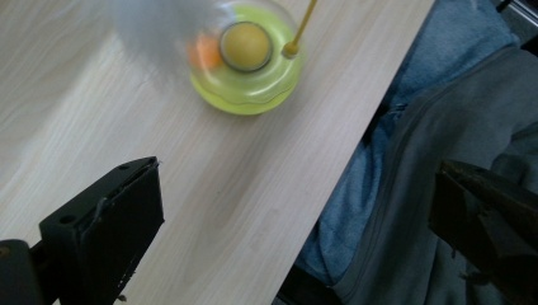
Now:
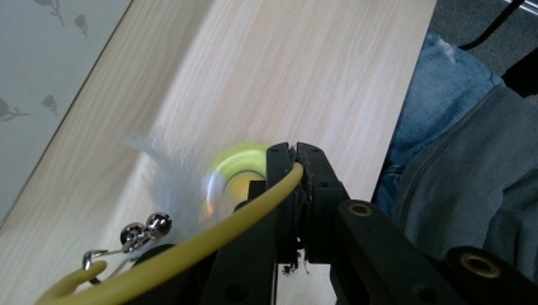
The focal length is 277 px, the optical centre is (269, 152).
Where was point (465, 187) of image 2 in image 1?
[474, 118]
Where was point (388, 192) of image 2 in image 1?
[385, 132]
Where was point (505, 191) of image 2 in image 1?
[512, 139]
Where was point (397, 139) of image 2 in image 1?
[402, 83]
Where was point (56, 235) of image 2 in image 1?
out of view
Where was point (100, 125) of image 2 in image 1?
out of view
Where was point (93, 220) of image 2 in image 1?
[45, 84]
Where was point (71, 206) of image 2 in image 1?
[20, 63]
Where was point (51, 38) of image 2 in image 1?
out of view
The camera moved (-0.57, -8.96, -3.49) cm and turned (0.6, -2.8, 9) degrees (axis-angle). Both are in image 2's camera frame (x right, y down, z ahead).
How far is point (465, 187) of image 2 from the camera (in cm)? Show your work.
Match in image 1: (474, 118)
Lens distortion: small
Corrected for the turn = (474, 118) rotated by (-0.6, 2.8, -9) degrees = (487, 86)
Disparity in y = 86 − 187 = -101 px
Pixels from centre = 86 − 152 = -66 px
Depth = (focal length × move down − pixels from centre × move ahead) ÷ disparity = (277 × (-8.96) − (-66) × (-3.49)) ÷ (-101) = (-2481.92 − 230.34) ÷ (-101) = -2712.26 ÷ (-101) = 26.9 cm
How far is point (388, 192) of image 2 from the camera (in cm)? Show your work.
Match in image 1: (385, 132)
Lens distortion: small
Corrected for the turn = (385, 132) rotated by (-0.6, 2.8, -9) degrees = (397, 115)
Disparity in y = 115 − 192 = -77 px
Pixels from centre = 115 − 152 = -37 px
Depth = (focal length × move down − pixels from centre × move ahead) ÷ disparity = (277 × (-8.96) − (-37) × (-3.49)) ÷ (-77) = (-2481.92 − 129.13) ÷ (-77) = -2611.05 ÷ (-77) = 33.9 cm
